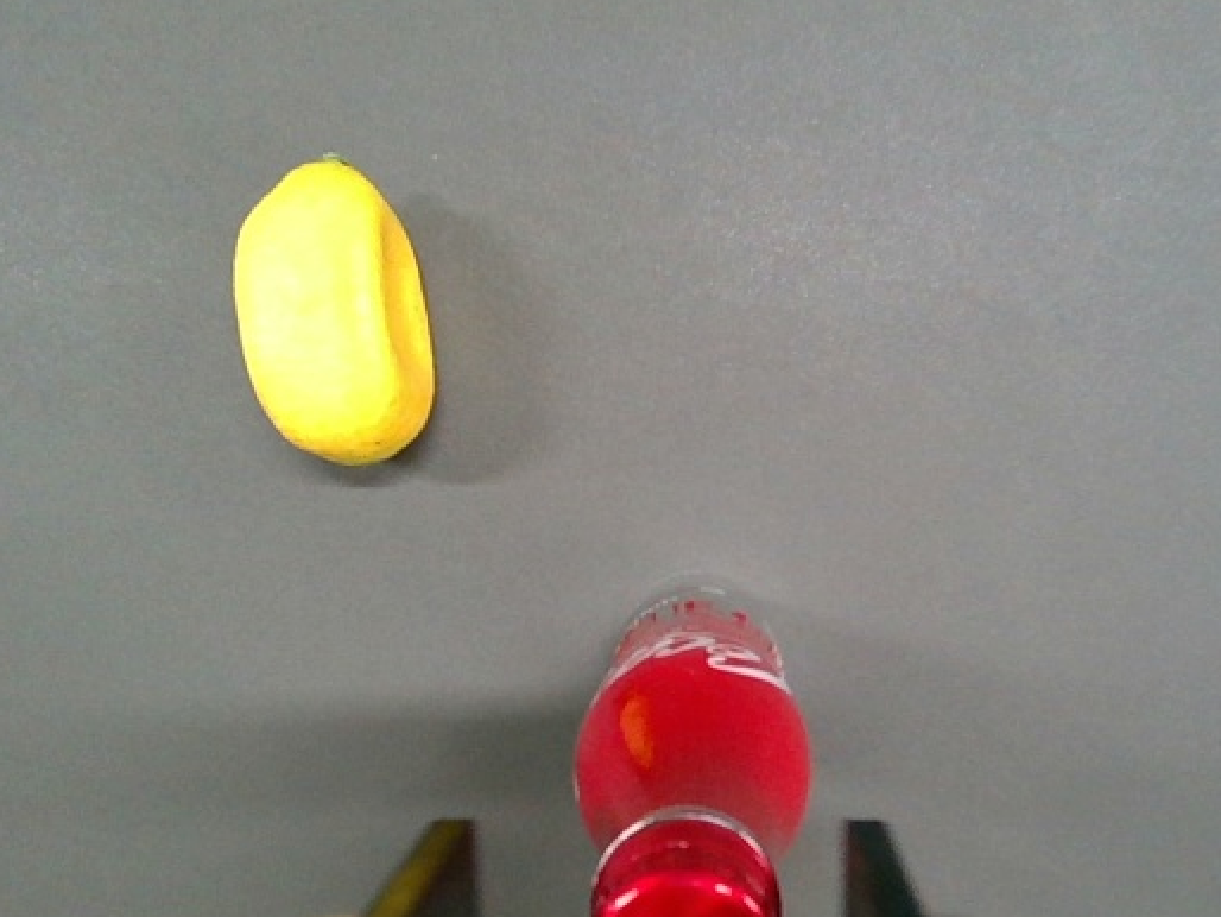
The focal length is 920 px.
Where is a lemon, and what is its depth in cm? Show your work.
Location: (333, 312)
Endpoints: (301, 164), (361, 465)
Apparent span = √((361 - 301)² + (465 - 164)²) = 307 px
Actual span ≈ 8.1 cm
Depth = focal length · actual span / apparent span = 920 · 8.1 / 307 = 24.3 cm
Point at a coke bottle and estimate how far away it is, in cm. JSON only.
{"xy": [690, 844], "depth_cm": 11.6}
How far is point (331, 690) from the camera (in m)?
0.298
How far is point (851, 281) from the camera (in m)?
0.289
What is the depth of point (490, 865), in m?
0.305
